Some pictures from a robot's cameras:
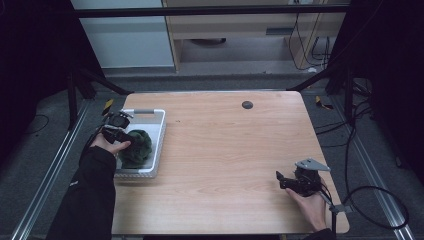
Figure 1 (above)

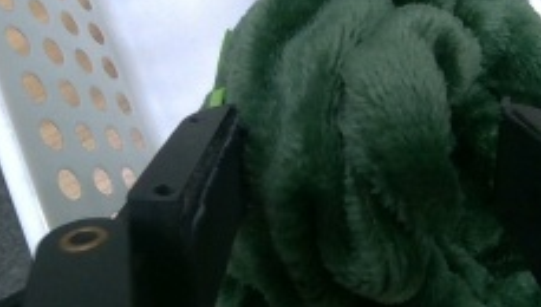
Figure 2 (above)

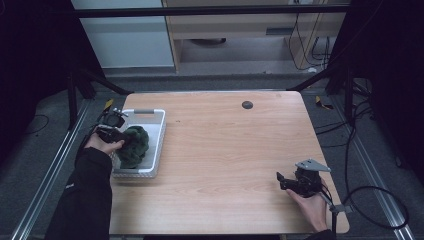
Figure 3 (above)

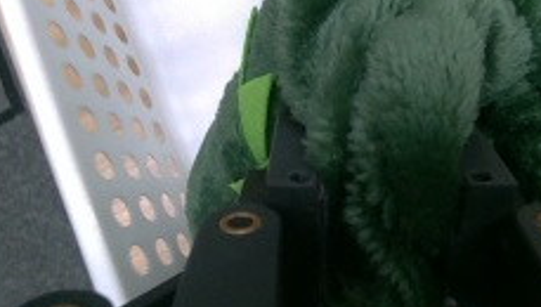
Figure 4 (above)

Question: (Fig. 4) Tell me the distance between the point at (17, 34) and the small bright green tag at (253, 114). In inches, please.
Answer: 3.2 inches.

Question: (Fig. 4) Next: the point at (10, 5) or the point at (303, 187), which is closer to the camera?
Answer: The point at (303, 187).

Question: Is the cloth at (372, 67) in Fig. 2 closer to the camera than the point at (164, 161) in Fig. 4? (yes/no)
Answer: Yes.

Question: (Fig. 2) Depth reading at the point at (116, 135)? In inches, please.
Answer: 6.9 inches.

